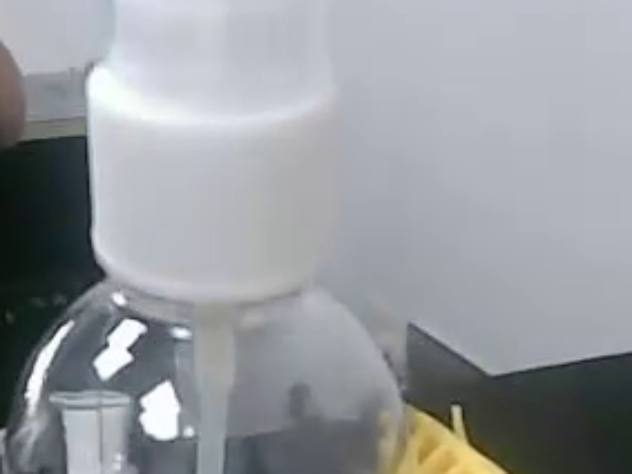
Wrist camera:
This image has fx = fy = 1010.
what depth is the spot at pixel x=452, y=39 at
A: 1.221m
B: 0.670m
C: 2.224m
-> A
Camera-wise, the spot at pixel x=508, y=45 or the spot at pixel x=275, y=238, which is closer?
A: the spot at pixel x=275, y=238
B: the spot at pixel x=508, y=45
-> A
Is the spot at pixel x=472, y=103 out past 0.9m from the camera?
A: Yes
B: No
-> A
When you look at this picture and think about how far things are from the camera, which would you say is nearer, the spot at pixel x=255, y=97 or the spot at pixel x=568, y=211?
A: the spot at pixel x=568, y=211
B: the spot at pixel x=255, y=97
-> B
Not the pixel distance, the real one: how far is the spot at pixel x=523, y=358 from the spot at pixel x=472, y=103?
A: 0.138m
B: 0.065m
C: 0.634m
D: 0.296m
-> D
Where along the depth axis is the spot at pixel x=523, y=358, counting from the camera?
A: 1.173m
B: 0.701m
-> A
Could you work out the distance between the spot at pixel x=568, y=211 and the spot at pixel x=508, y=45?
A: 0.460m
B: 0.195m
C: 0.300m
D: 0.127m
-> B
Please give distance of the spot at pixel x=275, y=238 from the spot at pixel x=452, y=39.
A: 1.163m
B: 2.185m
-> A
